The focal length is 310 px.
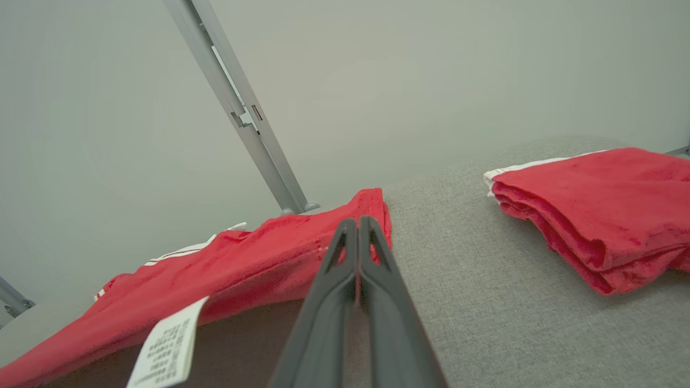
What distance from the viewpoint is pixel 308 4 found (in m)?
0.58

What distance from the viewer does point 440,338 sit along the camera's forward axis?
8.34 inches

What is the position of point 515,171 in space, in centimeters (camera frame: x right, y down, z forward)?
(16.4, -2.1, 29.3)

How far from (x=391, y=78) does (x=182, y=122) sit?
1.567ft

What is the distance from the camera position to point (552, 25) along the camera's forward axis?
1.945 feet

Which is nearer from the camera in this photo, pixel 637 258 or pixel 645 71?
pixel 637 258

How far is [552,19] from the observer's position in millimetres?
588

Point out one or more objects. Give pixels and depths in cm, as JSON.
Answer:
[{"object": "slanted grey metal post", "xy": [210, 43], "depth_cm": 62.8}]

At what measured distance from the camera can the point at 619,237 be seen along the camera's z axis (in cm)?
17.6

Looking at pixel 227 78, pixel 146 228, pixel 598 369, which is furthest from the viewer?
pixel 146 228

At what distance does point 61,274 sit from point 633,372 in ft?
4.39

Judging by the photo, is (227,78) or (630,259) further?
(227,78)

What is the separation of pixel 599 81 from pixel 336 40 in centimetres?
56.8

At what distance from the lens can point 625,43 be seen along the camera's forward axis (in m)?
0.60

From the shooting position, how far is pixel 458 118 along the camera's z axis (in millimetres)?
682

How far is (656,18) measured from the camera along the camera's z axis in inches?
22.79

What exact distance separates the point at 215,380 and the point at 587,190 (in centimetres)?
32.5

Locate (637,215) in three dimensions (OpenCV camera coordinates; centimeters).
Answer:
(18.6, 1.4, 18.7)
